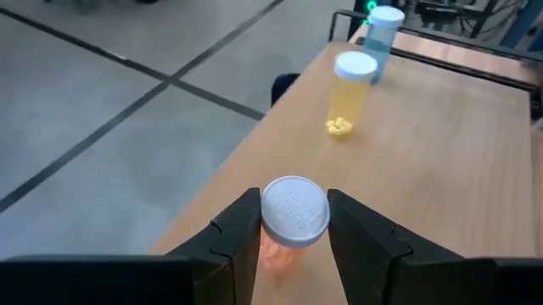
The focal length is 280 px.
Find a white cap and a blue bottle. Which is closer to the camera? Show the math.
White cap: at (294, 200), depth ≈ 10.3 cm
Blue bottle: at (387, 17), depth ≈ 21.6 cm
Comparison: 10.3 < 21.6
Closer to the camera: white cap
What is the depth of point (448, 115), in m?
0.23
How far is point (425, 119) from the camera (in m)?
0.22
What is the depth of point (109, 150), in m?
1.46
